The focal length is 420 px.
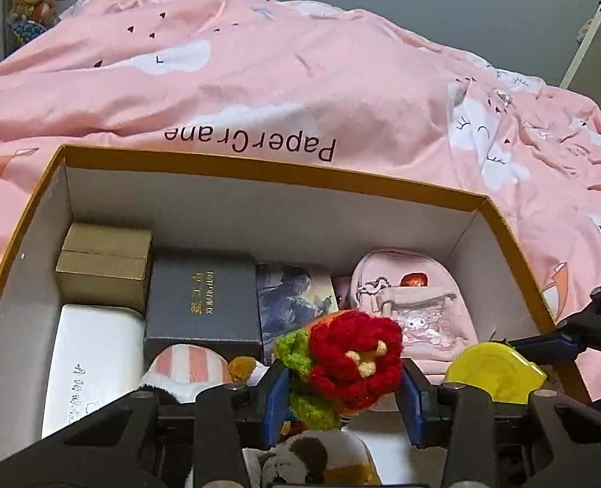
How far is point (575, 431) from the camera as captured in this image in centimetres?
7.2

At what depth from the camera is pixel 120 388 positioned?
8.53 inches

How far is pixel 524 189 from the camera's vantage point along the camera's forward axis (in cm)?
50.3

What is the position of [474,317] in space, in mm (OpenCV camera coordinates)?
(128, 54, 288)

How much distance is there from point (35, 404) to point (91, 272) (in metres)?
0.085

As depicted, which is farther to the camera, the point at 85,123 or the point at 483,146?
the point at 483,146

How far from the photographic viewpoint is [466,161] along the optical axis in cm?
46.2

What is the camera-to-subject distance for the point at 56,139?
0.336m

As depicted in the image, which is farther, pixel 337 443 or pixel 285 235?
pixel 285 235

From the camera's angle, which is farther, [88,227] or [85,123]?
[85,123]

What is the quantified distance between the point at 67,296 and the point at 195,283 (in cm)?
8.8

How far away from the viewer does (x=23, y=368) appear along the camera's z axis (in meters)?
0.175

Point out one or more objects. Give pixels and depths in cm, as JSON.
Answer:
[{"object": "crochet flower", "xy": [354, 368], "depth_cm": 12.7}, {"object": "bed", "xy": [233, 73], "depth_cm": 44.4}, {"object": "dark case", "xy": [202, 304], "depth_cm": 26.3}, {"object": "box", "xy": [289, 174], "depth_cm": 25.8}]

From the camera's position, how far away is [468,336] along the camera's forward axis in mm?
258

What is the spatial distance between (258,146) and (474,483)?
0.384 metres

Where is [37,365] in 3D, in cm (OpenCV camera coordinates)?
(-15.0, 6.4, 19.5)

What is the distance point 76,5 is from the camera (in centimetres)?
74.7

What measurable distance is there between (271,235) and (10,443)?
212mm
